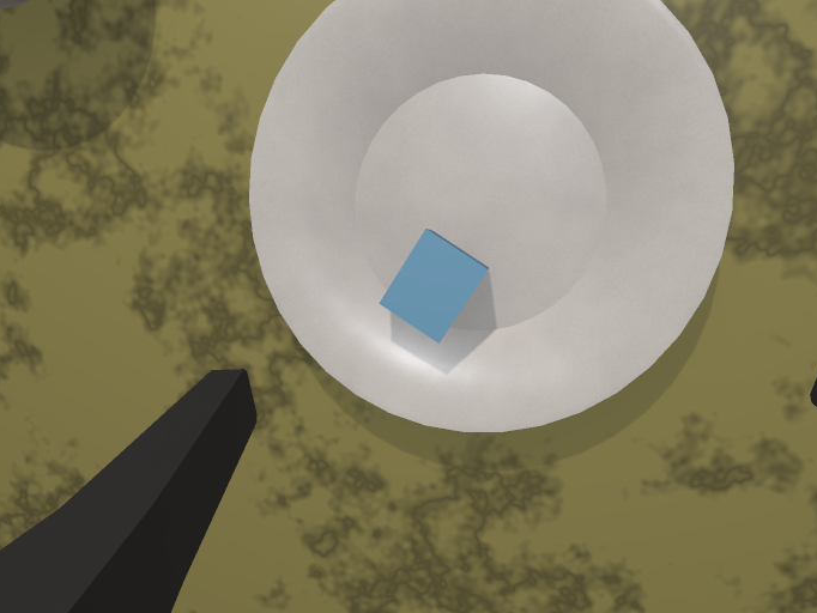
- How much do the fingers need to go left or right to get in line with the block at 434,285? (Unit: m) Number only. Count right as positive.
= -0.017
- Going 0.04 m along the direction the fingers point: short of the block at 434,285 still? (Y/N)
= Y
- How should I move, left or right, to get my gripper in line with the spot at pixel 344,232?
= left
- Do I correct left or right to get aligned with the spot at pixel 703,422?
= right
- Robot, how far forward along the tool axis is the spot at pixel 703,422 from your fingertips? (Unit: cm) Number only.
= 6.8
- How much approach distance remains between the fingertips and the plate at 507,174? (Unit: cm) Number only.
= 10.2
